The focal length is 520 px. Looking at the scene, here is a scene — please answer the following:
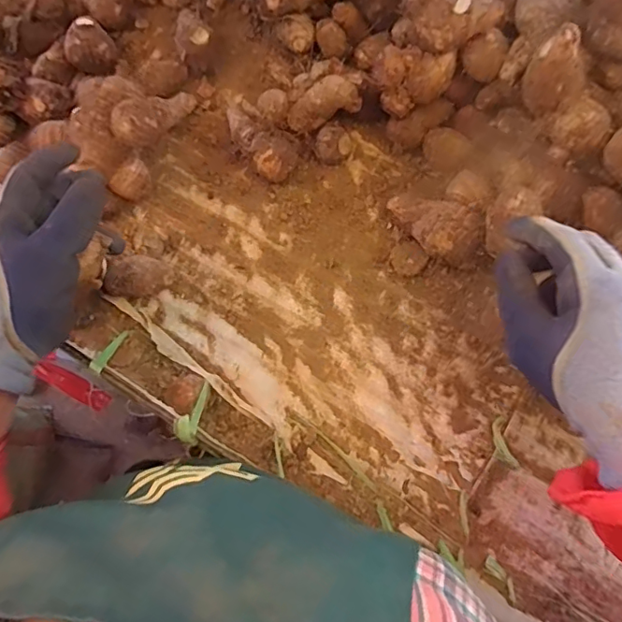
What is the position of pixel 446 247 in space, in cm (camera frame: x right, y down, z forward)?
(11.7, -5.5, 44.8)

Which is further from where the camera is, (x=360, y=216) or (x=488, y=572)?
(x=360, y=216)

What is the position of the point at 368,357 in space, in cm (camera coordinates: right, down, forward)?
(5.1, 4.0, 45.9)

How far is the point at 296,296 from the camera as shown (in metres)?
0.480

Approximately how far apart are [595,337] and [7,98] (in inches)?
21.37

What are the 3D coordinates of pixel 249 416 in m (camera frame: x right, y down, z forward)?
(-0.051, 0.087, 0.439)

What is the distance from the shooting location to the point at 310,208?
51.0 centimetres

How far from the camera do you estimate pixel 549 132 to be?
434mm

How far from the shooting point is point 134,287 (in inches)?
18.16

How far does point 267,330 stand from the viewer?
18.58 inches

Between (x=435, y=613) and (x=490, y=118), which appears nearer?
(x=435, y=613)

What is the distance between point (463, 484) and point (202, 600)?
0.878ft

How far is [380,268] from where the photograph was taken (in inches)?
19.09

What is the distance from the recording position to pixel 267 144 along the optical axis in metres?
0.492

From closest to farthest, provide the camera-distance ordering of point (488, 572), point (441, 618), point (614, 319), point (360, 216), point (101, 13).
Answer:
point (441, 618) → point (614, 319) → point (488, 572) → point (360, 216) → point (101, 13)

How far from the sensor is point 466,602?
0.258 metres

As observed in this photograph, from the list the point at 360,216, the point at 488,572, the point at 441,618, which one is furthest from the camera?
the point at 360,216

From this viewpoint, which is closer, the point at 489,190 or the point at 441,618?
the point at 441,618

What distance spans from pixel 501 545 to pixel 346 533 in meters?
0.195

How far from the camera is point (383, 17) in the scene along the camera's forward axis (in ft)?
1.702

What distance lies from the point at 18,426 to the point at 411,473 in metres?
1.064

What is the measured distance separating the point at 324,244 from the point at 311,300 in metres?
0.058

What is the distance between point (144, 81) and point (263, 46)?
14.0 centimetres
